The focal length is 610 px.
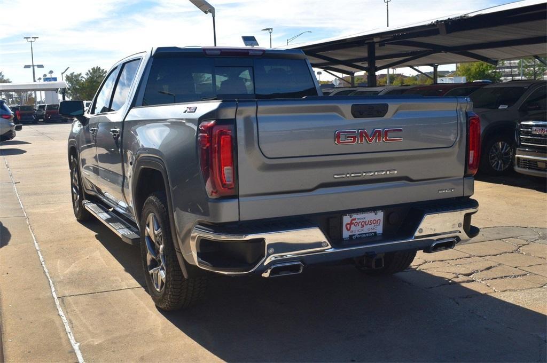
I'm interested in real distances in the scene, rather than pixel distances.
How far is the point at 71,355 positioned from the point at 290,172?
1852 mm

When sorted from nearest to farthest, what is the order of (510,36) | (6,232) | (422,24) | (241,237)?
(241,237), (6,232), (422,24), (510,36)

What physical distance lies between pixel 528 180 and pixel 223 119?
9067 mm

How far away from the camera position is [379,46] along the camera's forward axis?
18719mm

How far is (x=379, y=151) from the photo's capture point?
412cm

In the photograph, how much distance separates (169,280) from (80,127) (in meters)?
3.47

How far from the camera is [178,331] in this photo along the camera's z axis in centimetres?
431

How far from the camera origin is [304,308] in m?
4.72

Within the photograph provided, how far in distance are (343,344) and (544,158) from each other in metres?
6.84

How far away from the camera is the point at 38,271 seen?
5.79 metres

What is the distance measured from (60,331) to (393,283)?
2769 millimetres

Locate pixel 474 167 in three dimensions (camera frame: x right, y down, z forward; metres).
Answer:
(1.51, -0.10, 4.56)

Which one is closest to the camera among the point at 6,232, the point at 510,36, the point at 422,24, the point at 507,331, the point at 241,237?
the point at 241,237

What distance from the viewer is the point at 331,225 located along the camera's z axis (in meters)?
4.06

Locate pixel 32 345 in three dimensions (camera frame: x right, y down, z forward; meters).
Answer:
(-1.63, 1.11, 4.12)

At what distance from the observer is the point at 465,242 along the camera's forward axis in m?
4.64

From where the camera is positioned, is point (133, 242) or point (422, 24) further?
point (422, 24)

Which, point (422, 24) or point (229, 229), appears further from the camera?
point (422, 24)

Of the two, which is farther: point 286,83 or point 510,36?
point 510,36

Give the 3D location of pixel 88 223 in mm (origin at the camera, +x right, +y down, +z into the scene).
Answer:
(-2381, 548, 7848)

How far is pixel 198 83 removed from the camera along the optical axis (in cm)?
556

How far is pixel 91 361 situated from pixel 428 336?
7.37ft

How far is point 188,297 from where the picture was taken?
4.41 meters
